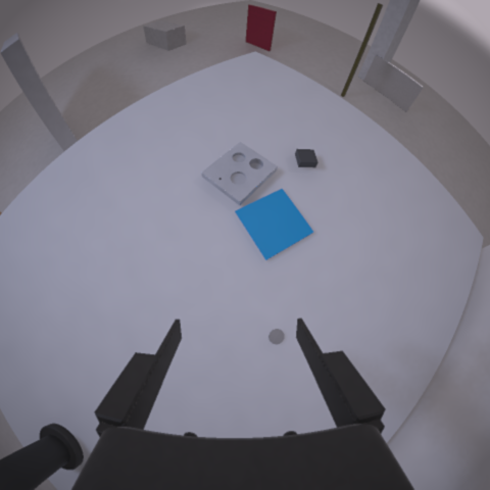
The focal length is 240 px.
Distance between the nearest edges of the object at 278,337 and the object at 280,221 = 10.2 cm
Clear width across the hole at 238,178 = 2.7 cm
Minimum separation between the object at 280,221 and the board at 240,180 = 0.6 cm
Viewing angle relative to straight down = 20 deg
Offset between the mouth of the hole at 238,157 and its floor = 0.7 cm
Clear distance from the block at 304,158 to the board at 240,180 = 4.4 cm
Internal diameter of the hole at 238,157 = 2.4 cm
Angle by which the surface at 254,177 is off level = 0 deg
